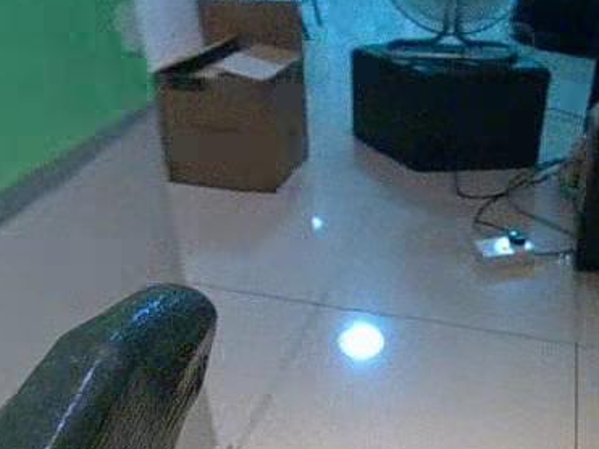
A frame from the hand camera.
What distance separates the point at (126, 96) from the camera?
26.1 in
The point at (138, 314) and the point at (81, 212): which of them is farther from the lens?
the point at (81, 212)
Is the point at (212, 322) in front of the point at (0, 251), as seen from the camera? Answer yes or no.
yes
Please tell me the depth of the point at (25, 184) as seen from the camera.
21.7 in
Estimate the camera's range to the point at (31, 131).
21.6 in
